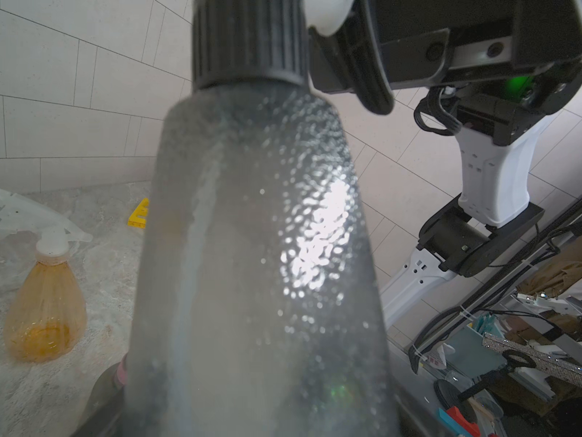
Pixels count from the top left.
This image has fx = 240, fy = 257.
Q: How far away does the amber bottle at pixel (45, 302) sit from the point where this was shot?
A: 11.1 inches
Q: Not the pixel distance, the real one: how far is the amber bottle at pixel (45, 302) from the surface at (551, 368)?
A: 39.1 inches
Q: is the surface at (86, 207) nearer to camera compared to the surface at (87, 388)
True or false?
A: false
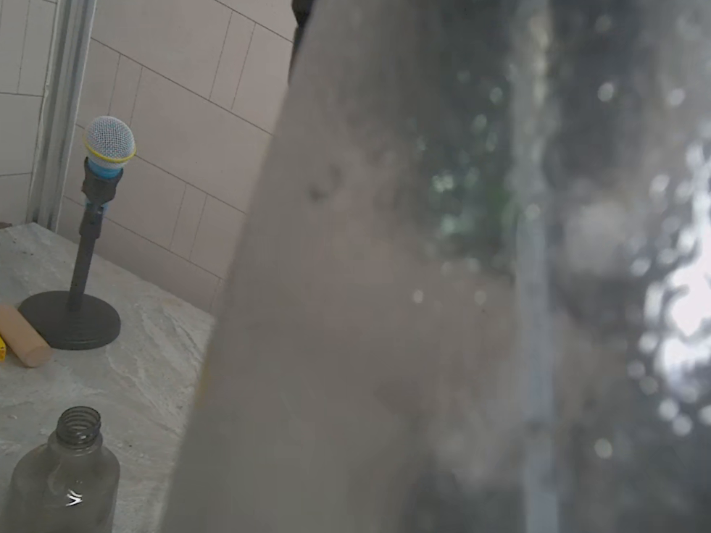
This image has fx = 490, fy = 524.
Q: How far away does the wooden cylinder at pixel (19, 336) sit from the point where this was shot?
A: 25.6 inches
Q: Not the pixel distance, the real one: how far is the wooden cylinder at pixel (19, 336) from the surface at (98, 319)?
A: 3.9 inches
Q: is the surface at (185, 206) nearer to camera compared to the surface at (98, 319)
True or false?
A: false
